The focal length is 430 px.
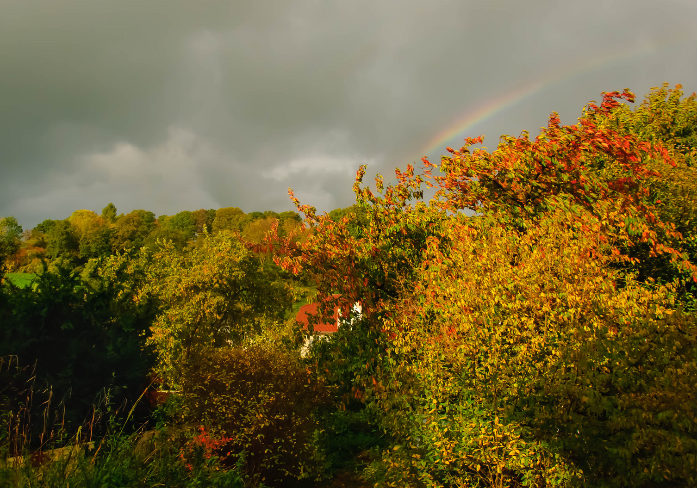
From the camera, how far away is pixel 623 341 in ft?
18.5

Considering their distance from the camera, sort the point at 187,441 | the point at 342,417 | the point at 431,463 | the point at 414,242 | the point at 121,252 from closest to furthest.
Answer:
the point at 431,463 → the point at 187,441 → the point at 414,242 → the point at 342,417 → the point at 121,252

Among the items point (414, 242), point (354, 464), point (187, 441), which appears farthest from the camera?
point (354, 464)

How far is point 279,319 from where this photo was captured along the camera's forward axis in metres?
25.3

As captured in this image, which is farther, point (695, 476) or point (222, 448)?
point (222, 448)

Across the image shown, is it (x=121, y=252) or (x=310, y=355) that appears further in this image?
(x=121, y=252)

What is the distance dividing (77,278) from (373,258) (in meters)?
10.2

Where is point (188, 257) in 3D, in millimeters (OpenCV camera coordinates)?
(-9538, 837, 25427)

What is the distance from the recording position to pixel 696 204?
397 inches

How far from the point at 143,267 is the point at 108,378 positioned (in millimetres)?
16974

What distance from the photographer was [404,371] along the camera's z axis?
25.8 ft

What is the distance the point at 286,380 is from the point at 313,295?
2255mm

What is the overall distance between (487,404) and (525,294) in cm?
174

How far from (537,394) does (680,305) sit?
2.33 meters

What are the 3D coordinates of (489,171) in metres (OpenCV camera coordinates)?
(3.25, -1.67, 9.91)

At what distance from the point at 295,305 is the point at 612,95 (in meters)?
52.6

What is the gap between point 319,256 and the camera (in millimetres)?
10439

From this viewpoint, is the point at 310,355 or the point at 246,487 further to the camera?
the point at 310,355

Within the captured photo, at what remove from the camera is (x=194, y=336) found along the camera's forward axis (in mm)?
20813

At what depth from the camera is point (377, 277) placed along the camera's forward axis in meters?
10.7

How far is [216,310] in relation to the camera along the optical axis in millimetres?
22883

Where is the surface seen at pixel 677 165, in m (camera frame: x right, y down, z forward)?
(8.28, -1.98, 10.84)

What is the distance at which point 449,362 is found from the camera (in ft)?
22.5
